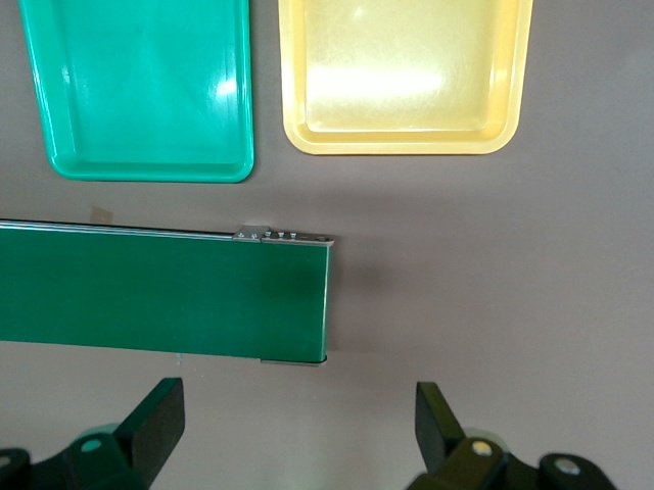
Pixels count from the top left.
To line the gripper up with the yellow tray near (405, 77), it should move 101 mm right and 221 mm up.
Only counting the approach direction, the yellow tray is forward of the fingertip plane by 318 mm.
